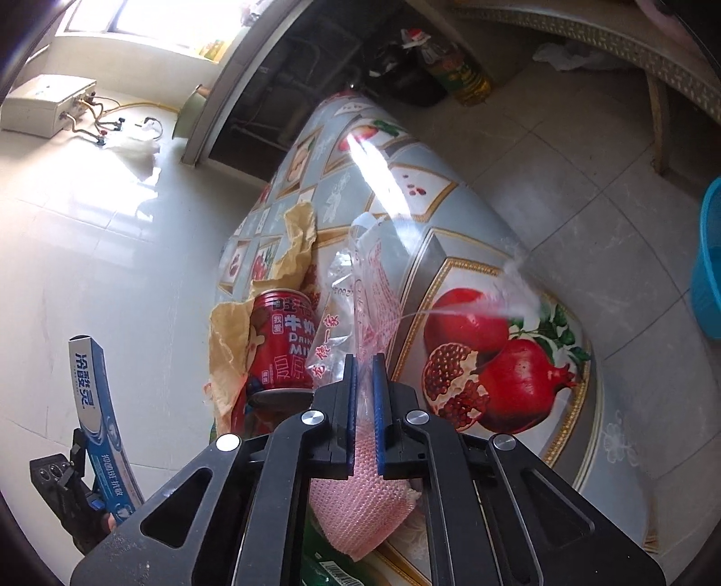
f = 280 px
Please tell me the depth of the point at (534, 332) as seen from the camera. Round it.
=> 5 inches
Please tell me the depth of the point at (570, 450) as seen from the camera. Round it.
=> 3 inches
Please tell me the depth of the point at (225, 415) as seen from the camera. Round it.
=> 7 inches
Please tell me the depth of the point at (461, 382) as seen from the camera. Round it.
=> 5 inches
